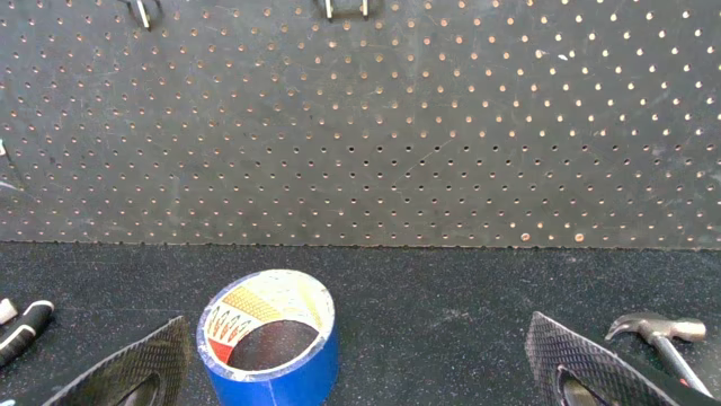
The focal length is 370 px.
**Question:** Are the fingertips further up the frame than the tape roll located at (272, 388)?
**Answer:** Yes.

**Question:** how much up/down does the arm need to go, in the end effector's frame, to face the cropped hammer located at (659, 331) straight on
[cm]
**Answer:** Approximately 13.1 cm down.

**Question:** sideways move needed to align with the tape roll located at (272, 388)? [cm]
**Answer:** Looks like 4.9 cm to the left.

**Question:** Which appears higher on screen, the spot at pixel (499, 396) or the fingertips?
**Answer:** The fingertips are higher in the photo.

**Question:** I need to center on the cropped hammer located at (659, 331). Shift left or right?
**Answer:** My answer: right.

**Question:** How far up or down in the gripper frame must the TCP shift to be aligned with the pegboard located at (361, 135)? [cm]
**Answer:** Shift 2.7 cm down.

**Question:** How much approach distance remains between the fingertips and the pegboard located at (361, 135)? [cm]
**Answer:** 24.8 cm or so.

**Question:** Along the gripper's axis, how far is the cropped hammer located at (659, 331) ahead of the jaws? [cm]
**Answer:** 12.1 cm forward.

